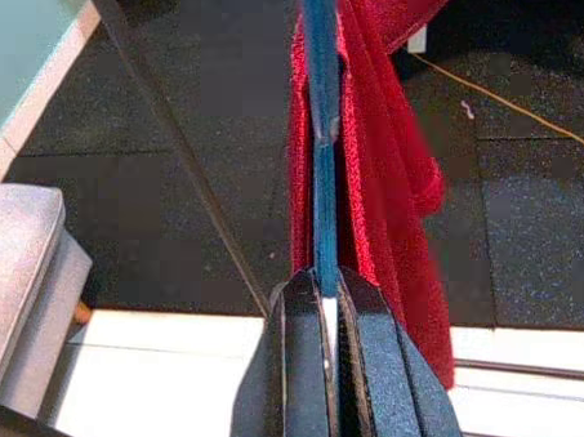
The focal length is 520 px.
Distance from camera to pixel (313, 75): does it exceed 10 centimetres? no
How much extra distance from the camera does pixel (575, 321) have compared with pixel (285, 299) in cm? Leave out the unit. 77.8
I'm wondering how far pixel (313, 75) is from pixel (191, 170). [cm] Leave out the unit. 49.4
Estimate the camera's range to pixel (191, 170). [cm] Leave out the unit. 55.3
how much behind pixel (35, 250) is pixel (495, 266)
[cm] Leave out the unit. 13.9
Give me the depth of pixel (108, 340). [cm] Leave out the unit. 103.2
